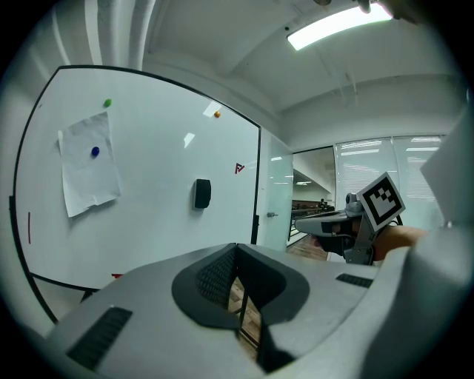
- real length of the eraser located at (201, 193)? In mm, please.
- 115 mm
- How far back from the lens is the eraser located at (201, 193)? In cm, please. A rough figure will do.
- 42 cm
